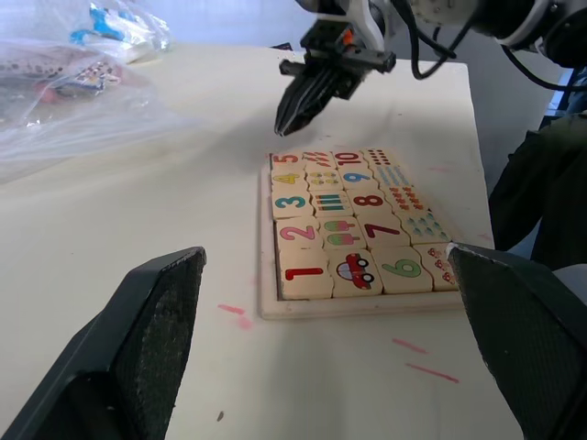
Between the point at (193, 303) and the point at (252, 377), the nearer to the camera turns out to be the point at (193, 303).
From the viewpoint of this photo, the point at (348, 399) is 14.8 cm away.
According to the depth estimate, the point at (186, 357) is 8.6 cm from the camera.
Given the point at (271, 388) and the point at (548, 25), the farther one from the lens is the point at (548, 25).
